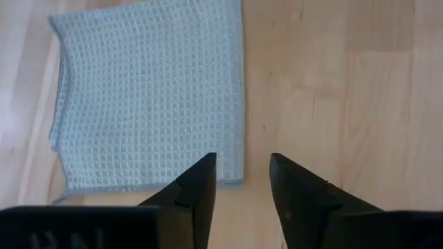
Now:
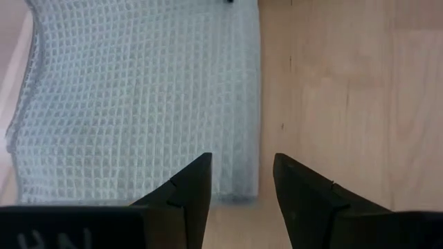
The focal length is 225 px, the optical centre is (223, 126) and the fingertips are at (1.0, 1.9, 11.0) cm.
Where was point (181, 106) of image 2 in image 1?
[184, 113]
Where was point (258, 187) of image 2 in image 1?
[243, 173]
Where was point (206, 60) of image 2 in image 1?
[201, 75]
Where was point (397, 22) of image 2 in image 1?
[354, 46]
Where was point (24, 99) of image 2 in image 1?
[60, 110]
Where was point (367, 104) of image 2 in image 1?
[328, 110]
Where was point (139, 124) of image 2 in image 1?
[153, 127]
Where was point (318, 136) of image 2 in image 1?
[291, 134]
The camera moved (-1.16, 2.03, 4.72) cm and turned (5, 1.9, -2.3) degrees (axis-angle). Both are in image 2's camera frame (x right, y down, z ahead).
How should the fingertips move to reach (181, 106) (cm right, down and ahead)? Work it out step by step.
Same point in image 1: (184, 113)
Lens distortion: small
With the camera's turn undone = (184, 113) rotated by (-5, -1.9, 2.3) degrees = (176, 131)
Shift in y = 131 - 106 = 25 px
Pixels from centre = 131 - 126 = 5 px
Depth = (focal length * move down - pixels from centre * move ahead) / shift = (225 * 2.03 - 5 * 4.72) / 25 = (456.75 - 23.6) / 25 = 433.15 / 25 = 17.3 cm
Right of the camera = (x - centre x) * depth / focal length = (181 - 223) * 17.3 / 225 = -3.2 cm
Down from the camera = (y - centre y) * depth / focal length = (106 - 126) * 17.3 / 225 = -1.5 cm
Offset = (right, down, depth) - fingertips = (-3.2, -1.5, 17.3) - (1.0, 1.9, 11.0) = (-4.2, -3.4, 6.3) cm
Between the fingers? no
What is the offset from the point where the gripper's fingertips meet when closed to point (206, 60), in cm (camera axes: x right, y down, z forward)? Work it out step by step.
Same point in image 1: (201, 75)
Lens distortion: small
With the camera's turn undone = (201, 75) rotated by (-5, -1.9, 2.3) degrees = (196, 94)
Shift in y = 94 - 60 = 34 px
Pixels from centre = 94 - 126 = -32 px
Depth = (focal length * move down - pixels from centre * move ahead) / shift = (225 * 2.03 - (-32) * 4.72) / 34 = (456.75 - (-151.04)) / 34 = 607.79 / 34 = 17.9 cm
Right of the camera = (x - centre x) * depth / focal length = (206 - 223) * 17.9 / 225 = -1.4 cm
Down from the camera = (y - centre y) * depth / focal length = (60 - 126) * 17.9 / 225 = -5.3 cm
Offset = (right, down, depth) - fingertips = (-1.4, -5.3, 17.9) - (1.0, 1.9, 11.0) = (-2.4, -7.2, 6.9) cm
Between the fingers? no
